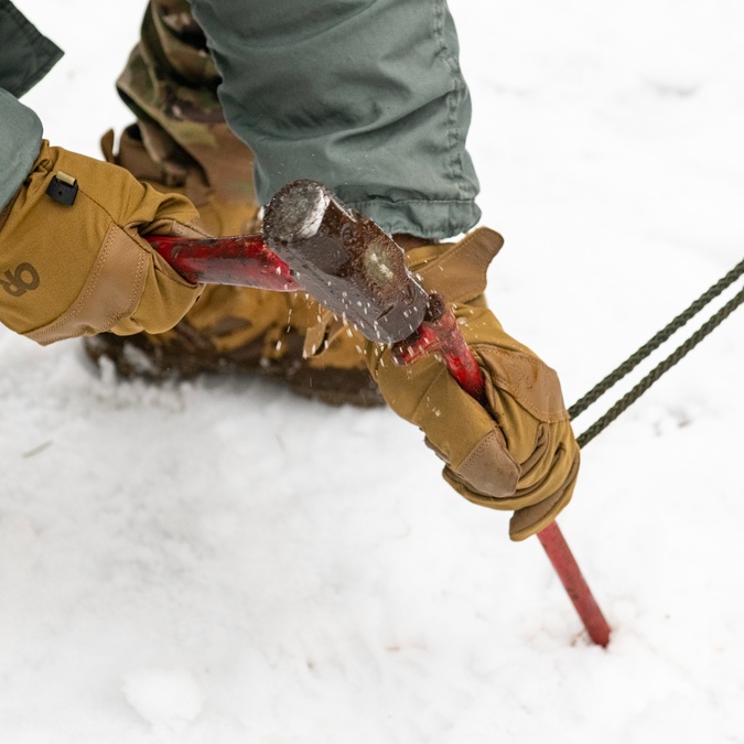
Q1. Compare the hammer head near (345, 260) with the point at (327, 18): which one is closer to the camera?
A1. hammer head near (345, 260)

Q2. need distance the red hammer handle near (213, 261) to the tan leather glove near (515, 391)
In millimetres, please.
A2. 220

Q3. Are the camera and the point at (175, 224) less than 2000 mm apart? Return a boolean.
A3. True

Q4. Estimate the camera's range to the red hammer handle near (213, 261). In millimetres, please.
A4. 1065

Q5. Along the viewing direction, how far away is the tan leather glove near (515, 391) (millimetres)?
A5. 1075

Q6. Depth reading at the point at (597, 543) (millimetres)?
A6. 1345

Q7. Depth estimate for the point at (217, 185), please. In millimetres, please.
A7. 1447

Q8. How distant is the point at (217, 185) from the hammer head near (345, 260) (millimetres)?
A8. 509

